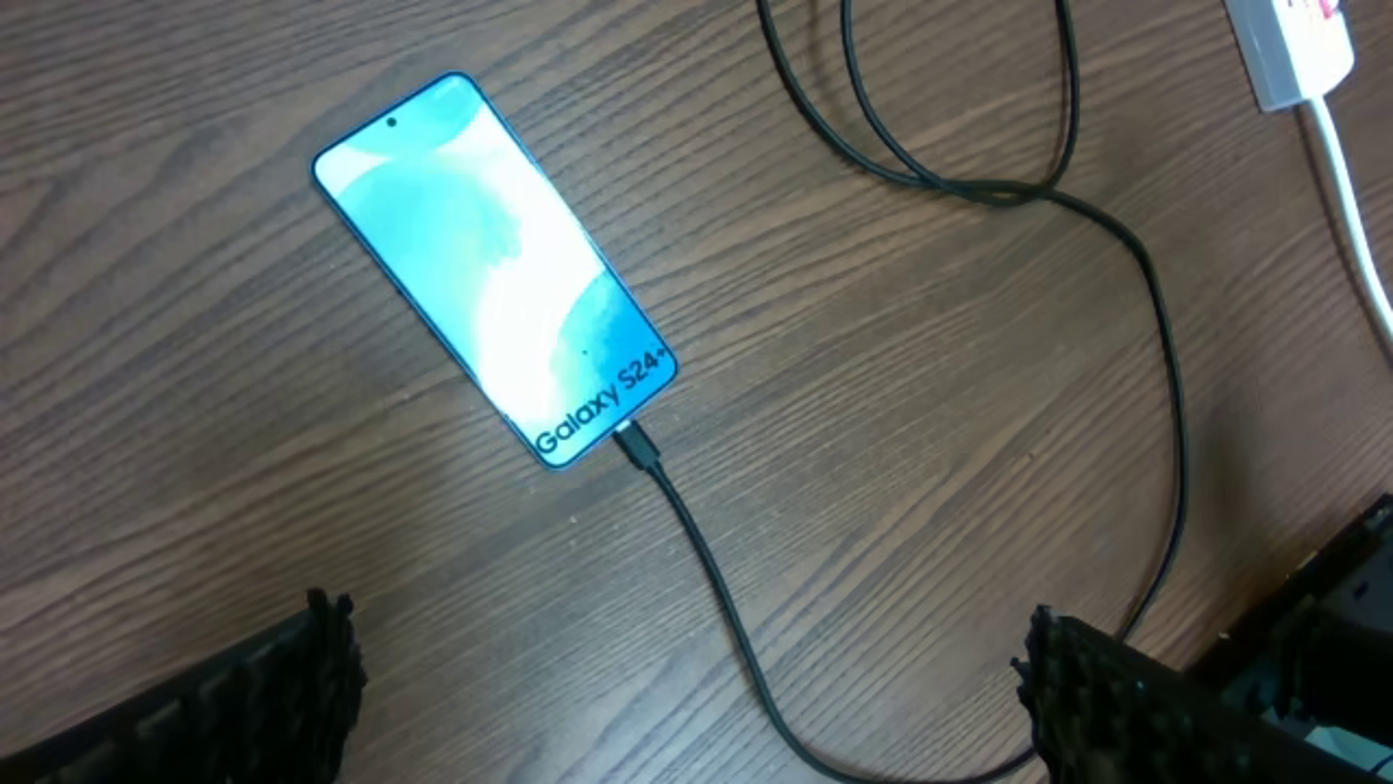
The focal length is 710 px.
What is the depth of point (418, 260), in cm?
28.3
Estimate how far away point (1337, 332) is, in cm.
48.0
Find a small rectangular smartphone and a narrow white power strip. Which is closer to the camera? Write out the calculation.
Small rectangular smartphone: at (432, 181), depth: about 28.2 cm
Narrow white power strip: at (1285, 57), depth: about 42.6 cm
Comparison: 28.2 < 42.6
Closer to the camera: small rectangular smartphone
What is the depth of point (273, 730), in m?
0.08
